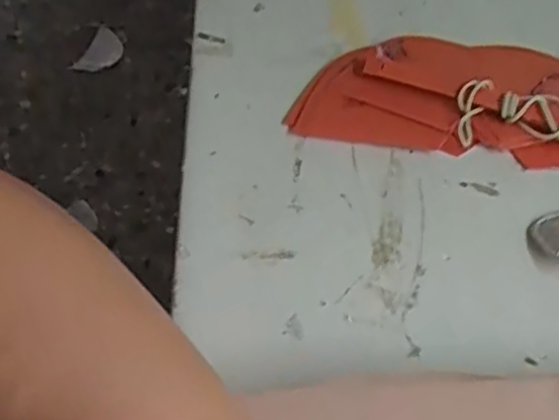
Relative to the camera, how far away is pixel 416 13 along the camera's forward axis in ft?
1.44

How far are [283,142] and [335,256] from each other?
0.07m

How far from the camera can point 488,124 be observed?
372 millimetres

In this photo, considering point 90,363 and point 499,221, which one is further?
point 499,221

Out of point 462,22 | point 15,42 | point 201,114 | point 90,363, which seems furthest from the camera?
point 15,42

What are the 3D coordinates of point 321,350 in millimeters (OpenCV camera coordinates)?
(18, 61, 310)

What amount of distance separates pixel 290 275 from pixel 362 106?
114mm

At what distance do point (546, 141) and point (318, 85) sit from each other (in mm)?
125

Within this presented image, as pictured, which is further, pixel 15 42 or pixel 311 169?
pixel 15 42

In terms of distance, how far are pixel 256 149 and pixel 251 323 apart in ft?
0.33

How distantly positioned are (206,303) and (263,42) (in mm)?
170

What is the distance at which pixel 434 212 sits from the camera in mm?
351

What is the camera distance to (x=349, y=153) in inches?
14.71

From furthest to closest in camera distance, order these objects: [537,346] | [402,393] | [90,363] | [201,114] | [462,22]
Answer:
[462,22], [201,114], [537,346], [402,393], [90,363]

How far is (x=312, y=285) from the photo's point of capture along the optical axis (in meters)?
0.33

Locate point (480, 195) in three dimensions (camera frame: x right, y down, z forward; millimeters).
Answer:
(101, -7, 356)

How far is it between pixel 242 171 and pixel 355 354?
11.1 centimetres

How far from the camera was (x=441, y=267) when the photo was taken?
1.091 feet

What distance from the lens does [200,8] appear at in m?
0.44

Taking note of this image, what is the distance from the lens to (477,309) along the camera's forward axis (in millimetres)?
318

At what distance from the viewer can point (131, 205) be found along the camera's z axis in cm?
124.0

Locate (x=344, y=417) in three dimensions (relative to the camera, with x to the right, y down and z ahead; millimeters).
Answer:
(22, 72, 246)

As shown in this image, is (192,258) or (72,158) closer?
(192,258)
